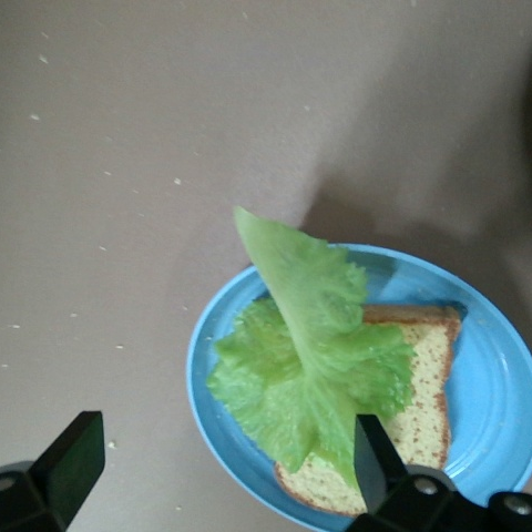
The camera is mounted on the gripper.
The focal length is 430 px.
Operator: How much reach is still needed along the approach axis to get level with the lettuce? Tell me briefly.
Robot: Something like 4.6 centimetres.
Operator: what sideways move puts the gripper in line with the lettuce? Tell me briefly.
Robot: For the lettuce: 3.1 centimetres right.
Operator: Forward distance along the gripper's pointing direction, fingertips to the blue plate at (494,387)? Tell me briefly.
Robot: 5.8 centimetres along the approach axis.
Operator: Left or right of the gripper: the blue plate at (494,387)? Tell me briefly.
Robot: From what I can see, right.
